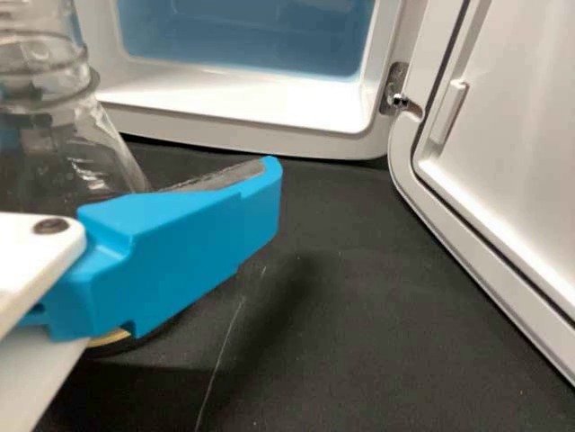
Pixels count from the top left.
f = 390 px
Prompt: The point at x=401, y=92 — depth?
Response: 24.4 centimetres

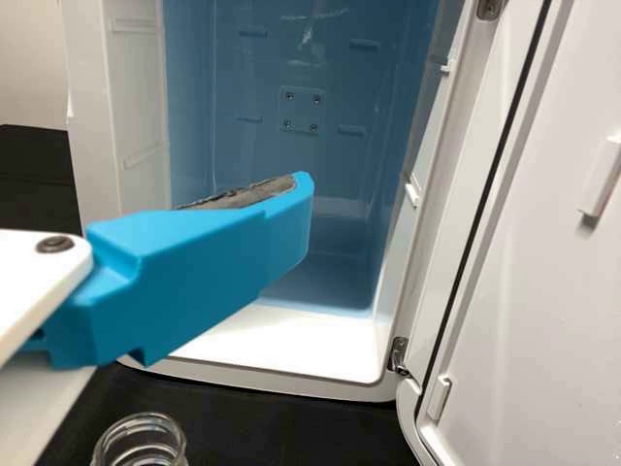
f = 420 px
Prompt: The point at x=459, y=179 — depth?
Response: 25.8 centimetres

